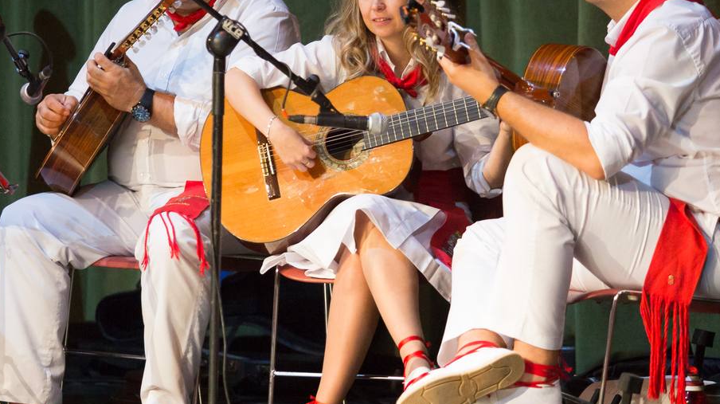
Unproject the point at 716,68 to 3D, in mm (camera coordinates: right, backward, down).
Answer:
(785, -6114, -295)

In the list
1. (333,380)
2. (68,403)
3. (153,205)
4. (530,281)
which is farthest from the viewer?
(68,403)

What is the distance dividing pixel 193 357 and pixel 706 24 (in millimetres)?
1947

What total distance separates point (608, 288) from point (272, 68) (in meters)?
1.64

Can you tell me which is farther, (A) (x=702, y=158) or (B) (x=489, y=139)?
(B) (x=489, y=139)

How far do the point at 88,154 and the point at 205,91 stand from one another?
0.38m

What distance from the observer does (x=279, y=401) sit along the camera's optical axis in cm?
942

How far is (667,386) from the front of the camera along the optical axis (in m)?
6.76

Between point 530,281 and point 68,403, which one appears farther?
point 68,403

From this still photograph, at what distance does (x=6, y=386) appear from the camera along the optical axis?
768cm

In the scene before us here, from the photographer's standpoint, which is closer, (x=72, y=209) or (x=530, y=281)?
(x=530, y=281)

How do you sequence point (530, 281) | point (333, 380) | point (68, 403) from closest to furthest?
point (530, 281) → point (333, 380) → point (68, 403)

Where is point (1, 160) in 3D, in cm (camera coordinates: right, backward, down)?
(-150, -1165, -17)

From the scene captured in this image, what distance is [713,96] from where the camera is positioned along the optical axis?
6134mm

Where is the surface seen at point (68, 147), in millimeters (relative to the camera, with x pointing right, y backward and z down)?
(-835, -7977, -155)

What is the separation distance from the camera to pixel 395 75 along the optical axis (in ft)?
24.2

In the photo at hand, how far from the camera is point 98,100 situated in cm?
802

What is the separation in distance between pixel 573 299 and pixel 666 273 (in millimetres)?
500

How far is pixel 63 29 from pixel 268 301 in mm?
1985

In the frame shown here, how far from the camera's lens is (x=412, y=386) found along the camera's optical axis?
558 centimetres

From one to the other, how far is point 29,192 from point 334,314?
15.6 feet

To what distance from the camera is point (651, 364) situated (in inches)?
228

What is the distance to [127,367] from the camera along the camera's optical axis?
10556mm
